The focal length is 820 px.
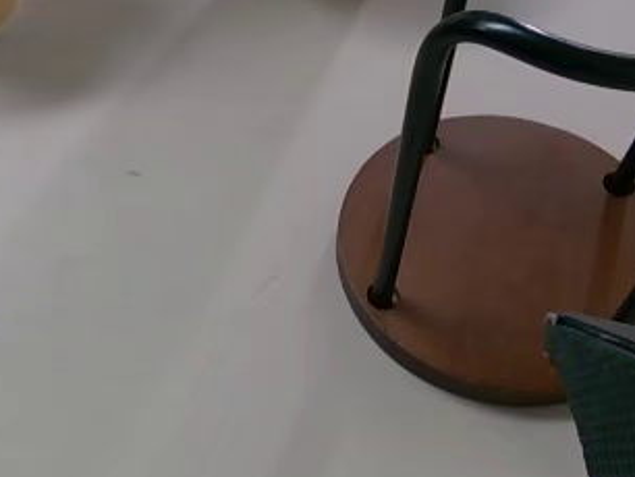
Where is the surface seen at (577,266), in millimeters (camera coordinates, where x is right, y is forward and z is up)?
(78, 267, -9)

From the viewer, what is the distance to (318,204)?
28.2 centimetres

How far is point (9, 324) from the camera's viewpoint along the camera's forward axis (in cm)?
24.9

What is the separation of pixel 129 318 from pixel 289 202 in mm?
68

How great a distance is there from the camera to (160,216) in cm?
27.6

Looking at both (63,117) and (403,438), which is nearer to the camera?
(403,438)

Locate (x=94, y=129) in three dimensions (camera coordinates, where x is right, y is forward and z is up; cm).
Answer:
(-8.3, 29.7, 4.1)

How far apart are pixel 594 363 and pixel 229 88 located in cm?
23.0

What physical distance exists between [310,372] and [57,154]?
124 millimetres

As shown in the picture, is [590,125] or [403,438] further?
[590,125]

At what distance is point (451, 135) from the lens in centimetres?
29.5

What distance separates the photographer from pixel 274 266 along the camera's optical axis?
10.50 inches

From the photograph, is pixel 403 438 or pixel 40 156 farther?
pixel 40 156

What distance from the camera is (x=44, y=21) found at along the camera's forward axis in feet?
1.07

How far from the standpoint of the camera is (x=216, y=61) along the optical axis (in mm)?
317

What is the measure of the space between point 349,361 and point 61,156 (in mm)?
128

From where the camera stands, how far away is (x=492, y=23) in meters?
0.16

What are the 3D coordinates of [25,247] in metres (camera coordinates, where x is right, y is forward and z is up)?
(-0.098, 0.266, -0.003)

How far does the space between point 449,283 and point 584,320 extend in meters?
0.15

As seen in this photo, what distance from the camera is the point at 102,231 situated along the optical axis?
272 millimetres

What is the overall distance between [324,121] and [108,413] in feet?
0.43
